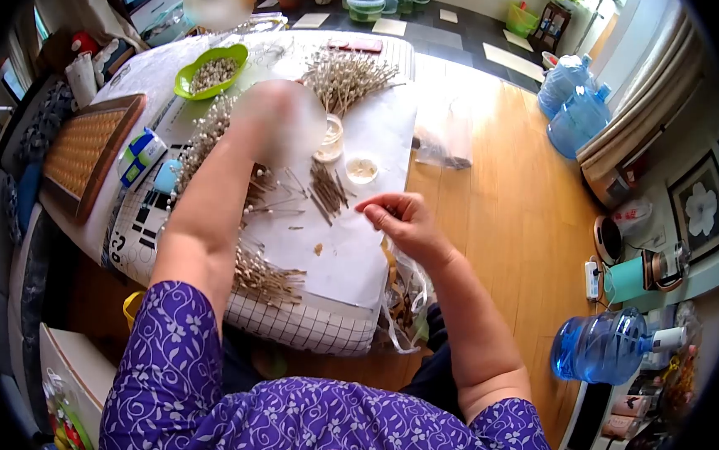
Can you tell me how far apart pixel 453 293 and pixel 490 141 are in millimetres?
990

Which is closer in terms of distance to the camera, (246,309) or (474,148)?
(246,309)

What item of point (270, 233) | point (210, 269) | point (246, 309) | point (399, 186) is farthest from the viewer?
point (399, 186)

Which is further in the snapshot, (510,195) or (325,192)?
(510,195)

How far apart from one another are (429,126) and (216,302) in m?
0.963

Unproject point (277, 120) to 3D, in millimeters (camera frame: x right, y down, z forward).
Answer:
(-163, -208, 462)

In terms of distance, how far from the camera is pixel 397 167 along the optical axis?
0.496 metres

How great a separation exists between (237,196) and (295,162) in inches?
8.05

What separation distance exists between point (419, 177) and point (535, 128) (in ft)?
2.778

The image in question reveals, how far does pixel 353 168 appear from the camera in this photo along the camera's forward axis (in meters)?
0.487

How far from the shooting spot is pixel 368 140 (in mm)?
513

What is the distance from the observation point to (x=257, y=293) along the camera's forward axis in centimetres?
39.5

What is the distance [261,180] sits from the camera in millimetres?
449

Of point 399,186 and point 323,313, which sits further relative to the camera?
point 399,186

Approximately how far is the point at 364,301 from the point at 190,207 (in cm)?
29.9

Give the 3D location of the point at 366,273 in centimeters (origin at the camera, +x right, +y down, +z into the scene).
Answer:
(1.2, 8.1, 42.2)

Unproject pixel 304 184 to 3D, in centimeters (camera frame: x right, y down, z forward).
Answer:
(-10.4, -7.7, 47.0)

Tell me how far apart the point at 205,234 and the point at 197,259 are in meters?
0.032

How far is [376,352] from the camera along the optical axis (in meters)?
0.689

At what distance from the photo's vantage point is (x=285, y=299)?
396 mm

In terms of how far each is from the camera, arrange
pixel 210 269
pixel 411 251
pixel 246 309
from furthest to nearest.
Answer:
1. pixel 246 309
2. pixel 411 251
3. pixel 210 269

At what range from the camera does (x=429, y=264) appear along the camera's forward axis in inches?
11.51

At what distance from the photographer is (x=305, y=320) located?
389 millimetres
